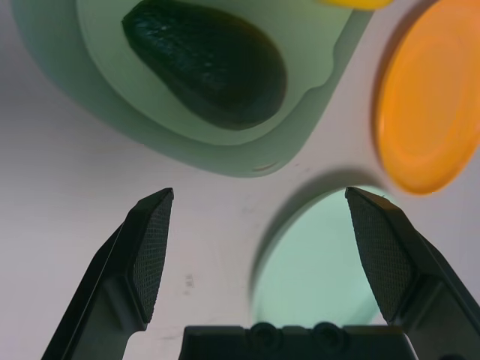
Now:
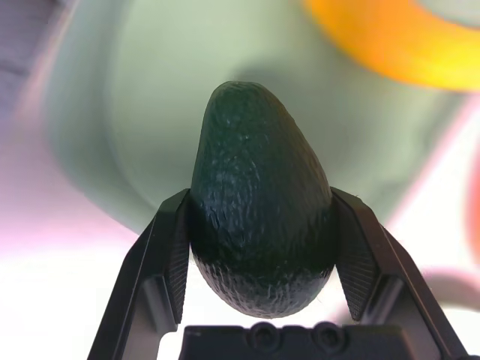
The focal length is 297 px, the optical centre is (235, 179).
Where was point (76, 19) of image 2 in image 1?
out of view
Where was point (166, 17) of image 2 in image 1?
out of view
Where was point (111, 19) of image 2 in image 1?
out of view
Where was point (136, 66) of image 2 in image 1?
out of view
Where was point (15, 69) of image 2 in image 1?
out of view
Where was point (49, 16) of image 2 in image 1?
out of view
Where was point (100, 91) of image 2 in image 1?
out of view
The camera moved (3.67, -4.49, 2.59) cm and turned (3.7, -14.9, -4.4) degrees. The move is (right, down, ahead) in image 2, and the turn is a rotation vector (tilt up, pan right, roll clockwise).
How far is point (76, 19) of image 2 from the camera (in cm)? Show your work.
Match in image 1: out of view, so can't triangulate
Estimated depth ~ 14.2 cm
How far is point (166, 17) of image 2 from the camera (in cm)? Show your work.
Match in image 1: out of view, so can't triangulate
Estimated depth ~ 14.4 cm
